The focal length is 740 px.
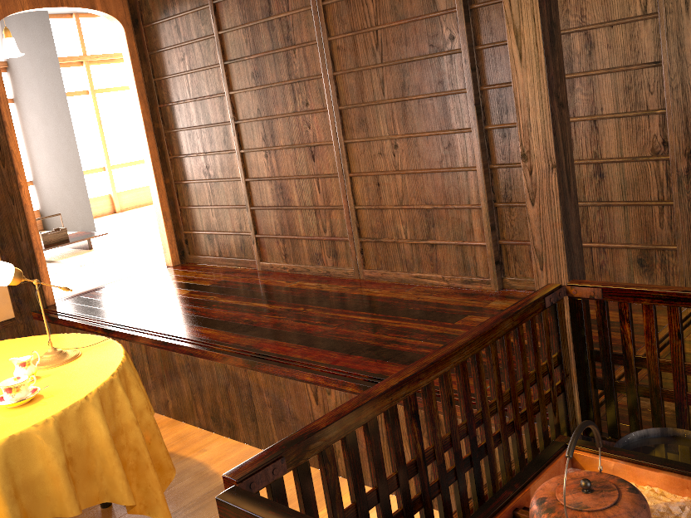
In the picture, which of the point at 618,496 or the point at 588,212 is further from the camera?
the point at 588,212

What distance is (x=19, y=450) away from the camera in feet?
7.32

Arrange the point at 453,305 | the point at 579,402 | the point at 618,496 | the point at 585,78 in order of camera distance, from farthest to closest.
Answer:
the point at 453,305 → the point at 585,78 → the point at 579,402 → the point at 618,496

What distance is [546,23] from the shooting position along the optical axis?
6.37ft

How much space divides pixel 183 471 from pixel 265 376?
0.57 m

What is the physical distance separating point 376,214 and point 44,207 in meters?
6.19

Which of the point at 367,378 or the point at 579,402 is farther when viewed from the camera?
the point at 367,378

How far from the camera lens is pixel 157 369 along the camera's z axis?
154 inches

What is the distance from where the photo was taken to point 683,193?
2918 mm

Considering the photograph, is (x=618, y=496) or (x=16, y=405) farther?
(x=16, y=405)

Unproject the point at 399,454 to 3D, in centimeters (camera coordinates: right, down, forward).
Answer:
(11, 40, 152)

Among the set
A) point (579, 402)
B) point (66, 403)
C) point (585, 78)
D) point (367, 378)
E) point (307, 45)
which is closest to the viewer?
point (579, 402)

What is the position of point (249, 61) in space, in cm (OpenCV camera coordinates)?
(-60, -123, 457)

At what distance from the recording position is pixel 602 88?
310 cm

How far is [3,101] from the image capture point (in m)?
4.71

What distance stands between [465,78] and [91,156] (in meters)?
11.8

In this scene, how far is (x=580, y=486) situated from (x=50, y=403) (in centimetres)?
180

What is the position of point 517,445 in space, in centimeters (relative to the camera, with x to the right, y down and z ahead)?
(43, 46, 185)

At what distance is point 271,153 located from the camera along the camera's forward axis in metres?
4.66

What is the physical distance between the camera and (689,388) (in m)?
2.34

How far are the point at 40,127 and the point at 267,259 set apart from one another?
4.91m

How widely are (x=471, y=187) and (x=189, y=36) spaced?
8.02ft

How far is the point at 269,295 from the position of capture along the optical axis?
4.33m
